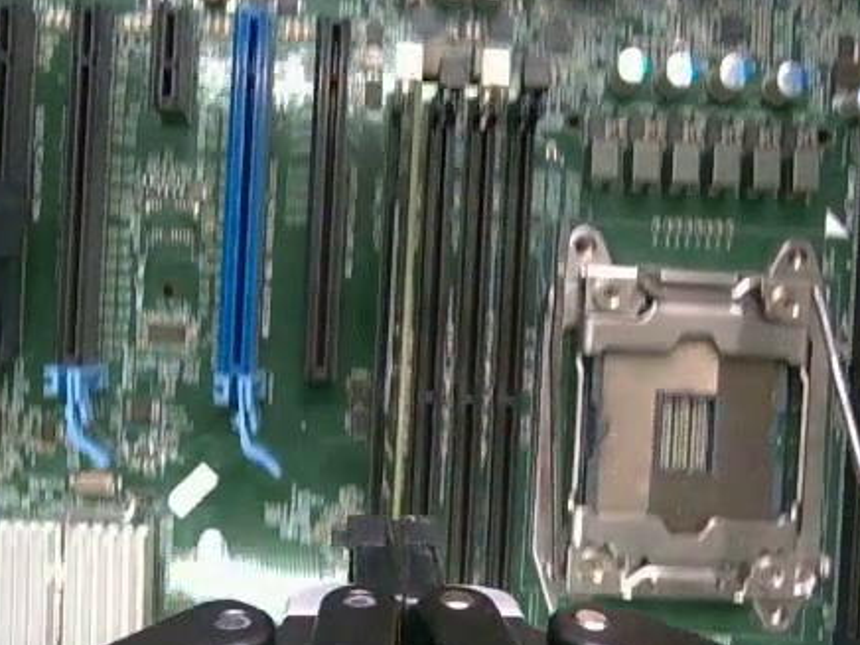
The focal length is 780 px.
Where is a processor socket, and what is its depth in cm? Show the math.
Position in the image: (699, 363)
Edges: (693, 598), (695, 270)
Apparent size = sqrt((695 - 693)**2 + (598 - 270)**2) = 328 px
Actual size ~ 8.4 cm
Depth = focal length * actual size / apparent size = 780 * 8.4 / 328 = 20.0 cm
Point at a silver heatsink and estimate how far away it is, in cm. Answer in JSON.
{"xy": [56, 590], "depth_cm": 19.4}
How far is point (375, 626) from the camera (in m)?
0.101
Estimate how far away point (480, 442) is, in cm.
19.9
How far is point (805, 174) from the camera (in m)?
0.197
